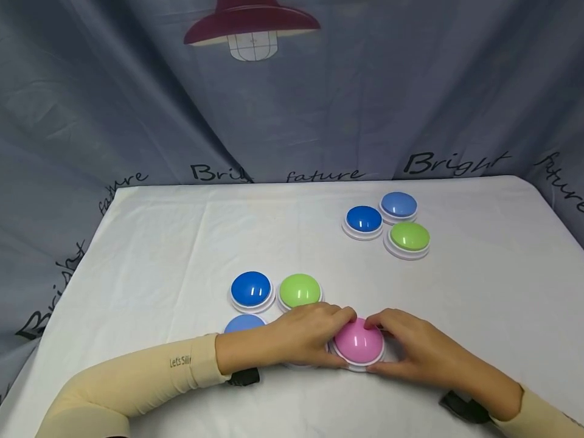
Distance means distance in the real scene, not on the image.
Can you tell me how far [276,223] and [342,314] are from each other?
292 mm

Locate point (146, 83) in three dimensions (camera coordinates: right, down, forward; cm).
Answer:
(-25.2, -26.0, 48.8)

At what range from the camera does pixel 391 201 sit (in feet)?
2.137

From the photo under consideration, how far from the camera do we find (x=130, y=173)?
711mm

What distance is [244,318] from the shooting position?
1.588ft

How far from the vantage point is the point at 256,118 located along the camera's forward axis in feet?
1.809

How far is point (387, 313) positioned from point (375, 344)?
5.8 cm

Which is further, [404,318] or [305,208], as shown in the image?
[305,208]

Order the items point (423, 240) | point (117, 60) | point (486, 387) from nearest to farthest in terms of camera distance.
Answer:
1. point (486, 387)
2. point (117, 60)
3. point (423, 240)

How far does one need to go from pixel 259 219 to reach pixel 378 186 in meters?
0.307

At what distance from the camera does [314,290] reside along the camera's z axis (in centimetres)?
52.9

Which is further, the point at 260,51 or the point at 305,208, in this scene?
the point at 305,208

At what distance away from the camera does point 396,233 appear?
0.597 metres

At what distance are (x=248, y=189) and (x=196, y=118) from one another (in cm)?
23.5

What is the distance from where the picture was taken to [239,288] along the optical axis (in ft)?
1.740

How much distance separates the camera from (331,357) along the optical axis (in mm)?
418

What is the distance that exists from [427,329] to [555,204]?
50.8 centimetres

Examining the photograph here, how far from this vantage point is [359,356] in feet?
1.445

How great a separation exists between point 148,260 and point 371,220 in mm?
481

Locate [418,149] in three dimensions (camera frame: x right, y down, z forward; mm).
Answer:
(284, -174, 666)

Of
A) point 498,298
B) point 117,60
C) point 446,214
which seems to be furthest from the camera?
point 446,214

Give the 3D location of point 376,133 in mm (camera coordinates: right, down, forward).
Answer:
(177, -202, 622)

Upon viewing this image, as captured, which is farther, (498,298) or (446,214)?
(446,214)
